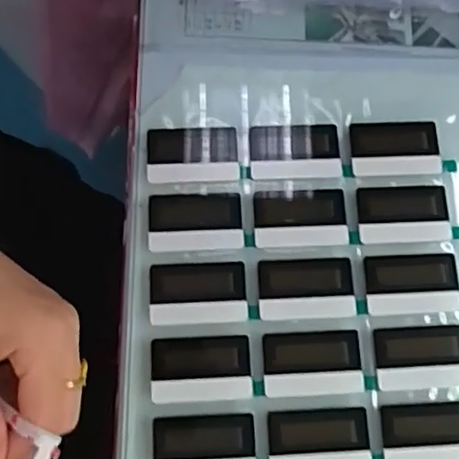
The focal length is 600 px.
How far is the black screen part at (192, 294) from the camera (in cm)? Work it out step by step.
Edges: (150, 295), (245, 292)
Real size ≈ 5.4 cm
Size in the image = √((245 - 150)² + (295 - 292)²) = 95 px
Distance = focal length × real size / size in the image = 600 × 5.4 / 95 = 34.1 cm
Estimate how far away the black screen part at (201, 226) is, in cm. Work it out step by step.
Edges: (148, 224), (241, 220)
Real size ≈ 5.4 cm
Size in the image = √((241 - 148)² + (224 - 220)²) = 93 px
Distance = focal length × real size / size in the image = 600 × 5.4 / 93 = 34.8 cm
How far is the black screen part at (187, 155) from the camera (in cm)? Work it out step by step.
Edges: (147, 157), (237, 154)
Real size ≈ 5.4 cm
Size in the image = √((237 - 147)² + (157 - 154)²) = 90 px
Distance = focal length × real size / size in the image = 600 × 5.4 / 90 = 36.0 cm
